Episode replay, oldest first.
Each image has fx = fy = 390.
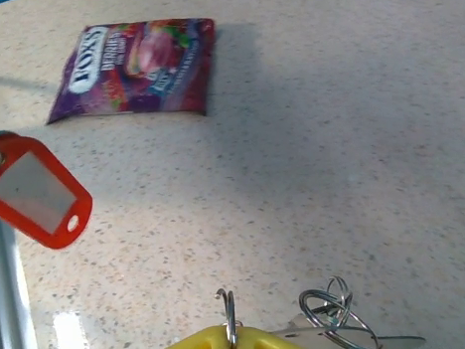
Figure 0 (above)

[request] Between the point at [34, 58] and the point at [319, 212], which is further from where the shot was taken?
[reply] The point at [34, 58]
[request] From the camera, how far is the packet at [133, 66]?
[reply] 39.7 centimeters
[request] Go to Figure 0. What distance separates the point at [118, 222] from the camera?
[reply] 32.9 centimeters
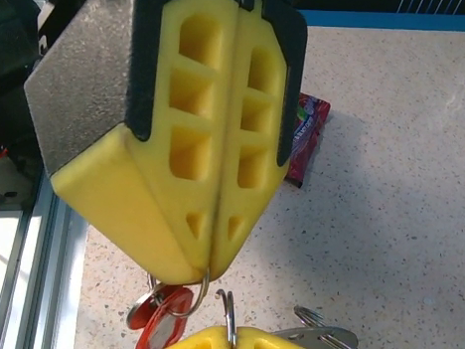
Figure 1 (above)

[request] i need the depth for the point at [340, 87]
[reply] 51.6 centimeters
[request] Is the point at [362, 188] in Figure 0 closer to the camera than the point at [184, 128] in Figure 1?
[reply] No
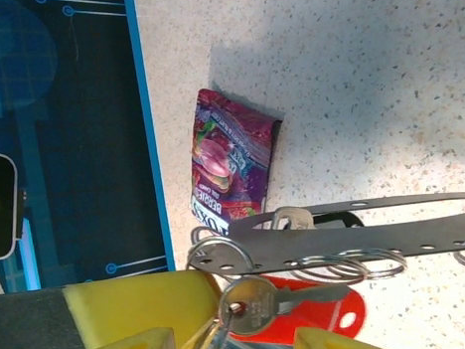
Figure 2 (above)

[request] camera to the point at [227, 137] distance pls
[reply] 36.8 centimeters
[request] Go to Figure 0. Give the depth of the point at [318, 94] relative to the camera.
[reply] 39.0 centimeters
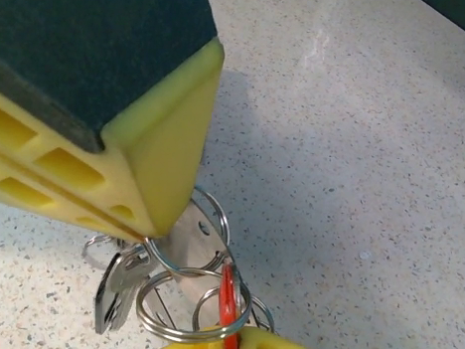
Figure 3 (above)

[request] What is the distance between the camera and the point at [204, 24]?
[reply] 7.2 centimeters
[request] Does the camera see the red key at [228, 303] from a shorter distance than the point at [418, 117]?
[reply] Yes
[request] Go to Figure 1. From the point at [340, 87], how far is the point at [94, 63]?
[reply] 47.7 centimeters
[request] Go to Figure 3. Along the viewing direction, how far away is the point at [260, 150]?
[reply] 35.0 centimeters
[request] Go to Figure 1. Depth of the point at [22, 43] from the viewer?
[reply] 31.3 centimeters
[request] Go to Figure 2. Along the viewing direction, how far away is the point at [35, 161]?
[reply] 60.1 centimeters
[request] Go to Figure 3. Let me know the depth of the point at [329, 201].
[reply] 32.3 centimeters
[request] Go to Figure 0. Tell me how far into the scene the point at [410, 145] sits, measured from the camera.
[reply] 34.6 centimeters
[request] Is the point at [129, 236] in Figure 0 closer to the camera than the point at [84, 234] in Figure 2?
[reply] Yes
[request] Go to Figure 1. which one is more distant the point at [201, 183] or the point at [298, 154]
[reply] The point at [298, 154]
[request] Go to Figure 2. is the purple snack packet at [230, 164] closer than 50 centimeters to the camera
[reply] Yes
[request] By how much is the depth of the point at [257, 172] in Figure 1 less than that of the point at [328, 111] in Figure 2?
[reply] 18.6 centimeters
